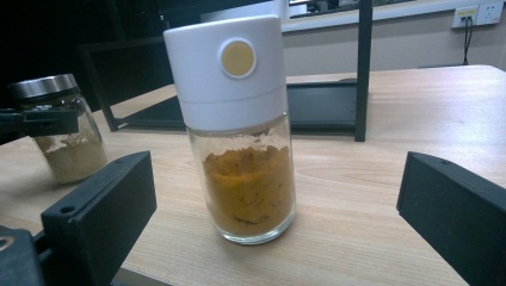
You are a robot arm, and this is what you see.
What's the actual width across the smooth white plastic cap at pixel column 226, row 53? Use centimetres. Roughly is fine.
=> 6 centimetres
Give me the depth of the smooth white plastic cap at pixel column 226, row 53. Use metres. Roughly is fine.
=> 0.11 metres
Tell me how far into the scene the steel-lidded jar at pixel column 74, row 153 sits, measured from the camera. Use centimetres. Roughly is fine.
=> 28 centimetres
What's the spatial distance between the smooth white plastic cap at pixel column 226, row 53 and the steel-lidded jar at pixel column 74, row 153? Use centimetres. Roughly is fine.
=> 25 centimetres
